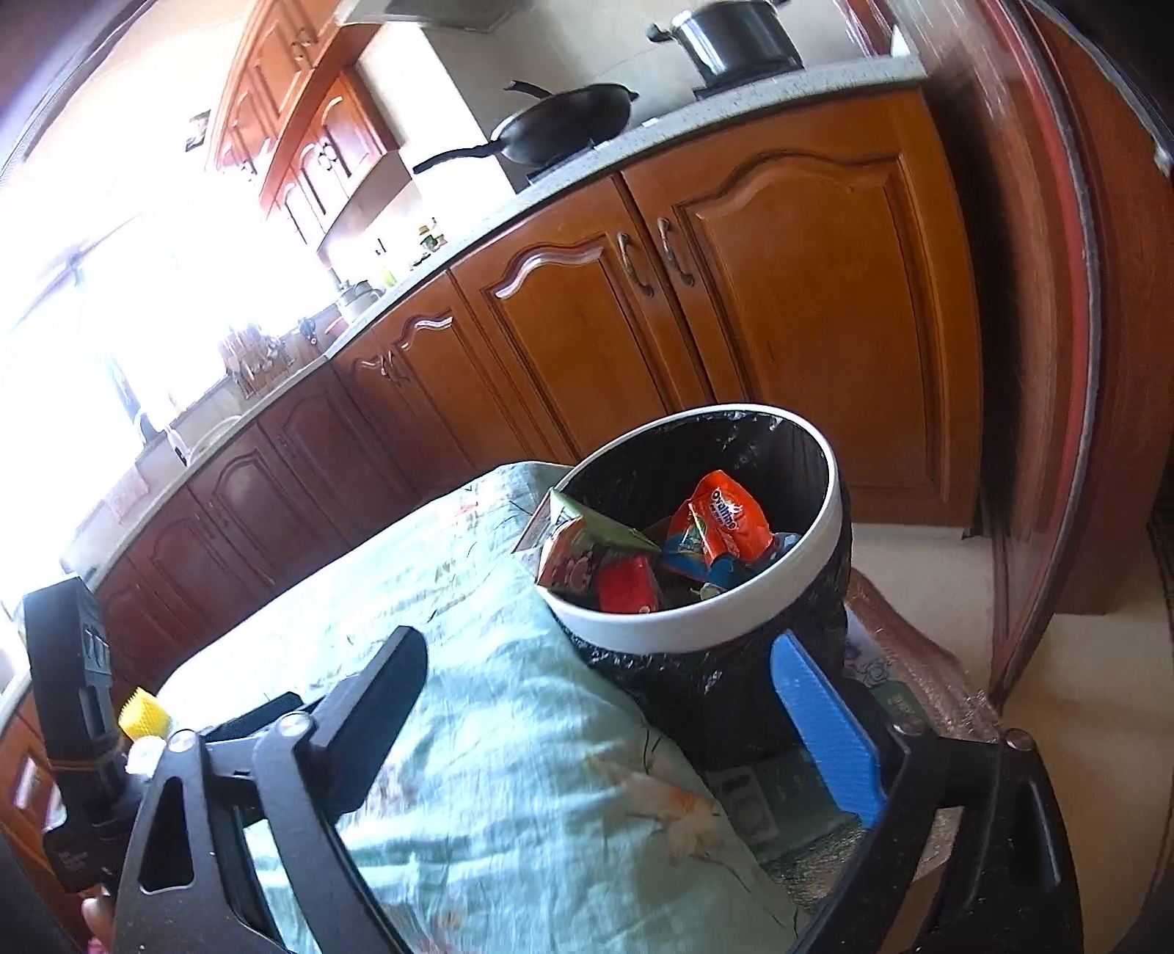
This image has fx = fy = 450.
Q1. Could you tell me the width of the red snack wrapper near <731, 521> in m? Just the number.
A1. 0.04

Q2. Give me the depth of the red snack wrapper near <731, 521>. I need it in m. Just the number.
A2. 0.25

Q3. Quick one: depth of the white-rimmed trash bin near <695, 667> in m? Just the number.
A3. 0.21

